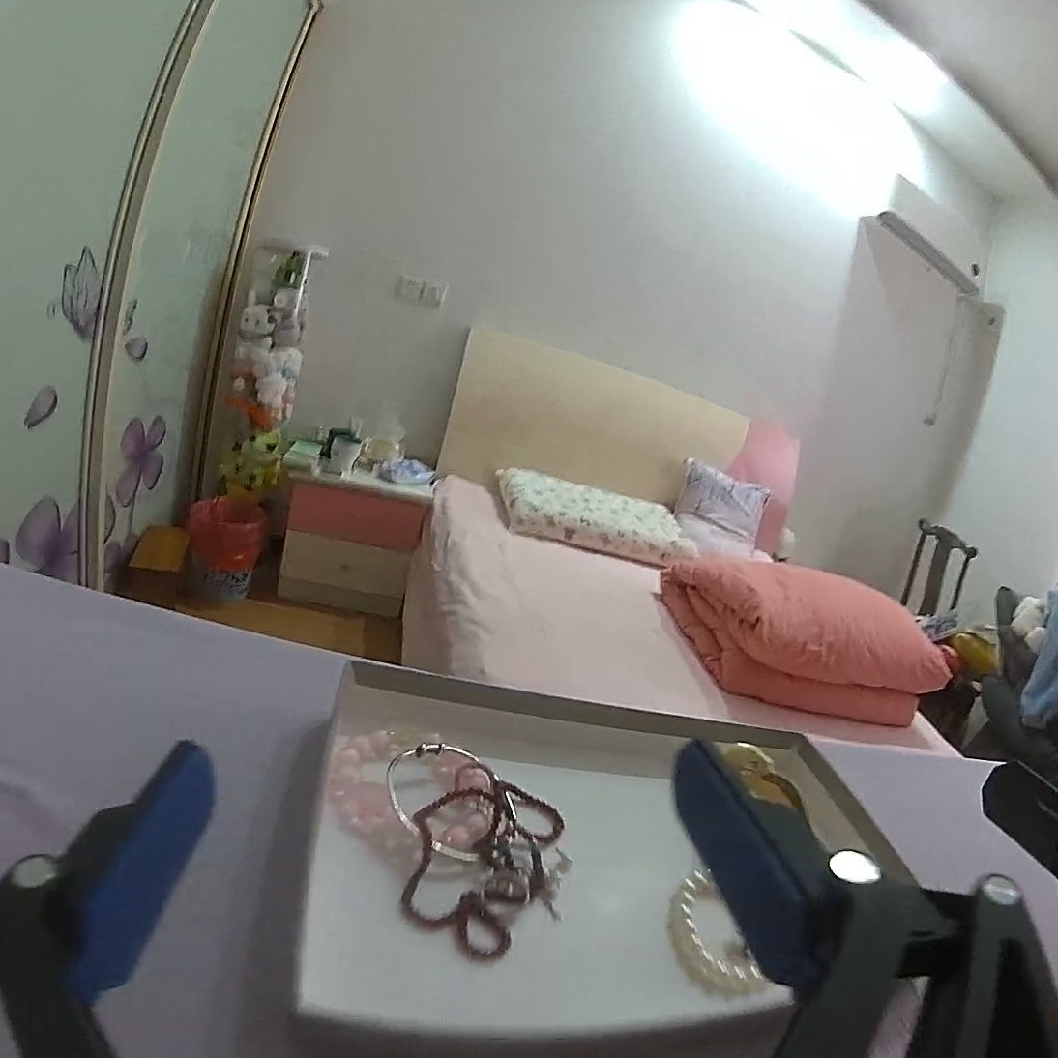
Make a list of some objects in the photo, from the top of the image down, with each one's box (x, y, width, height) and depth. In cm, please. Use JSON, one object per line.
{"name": "bed", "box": [403, 329, 552, 425], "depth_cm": 130.5}
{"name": "floral pillow", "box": [497, 468, 200, 97], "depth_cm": 180.2}
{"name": "pink nightstand", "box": [278, 469, 154, 149], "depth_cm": 191.9}
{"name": "red trash bin", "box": [189, 497, 79, 104], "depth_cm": 175.5}
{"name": "dark wooden chair", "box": [900, 519, 79, 96], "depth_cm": 194.0}
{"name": "folded pink quilt", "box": [661, 556, 289, 170], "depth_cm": 109.6}
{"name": "white shallow box", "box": [295, 662, 618, 379], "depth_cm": 20.7}
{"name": "pink bead bracelet", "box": [326, 728, 165, 135], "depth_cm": 26.6}
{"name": "silver bangle", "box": [667, 868, 103, 127], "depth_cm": 20.6}

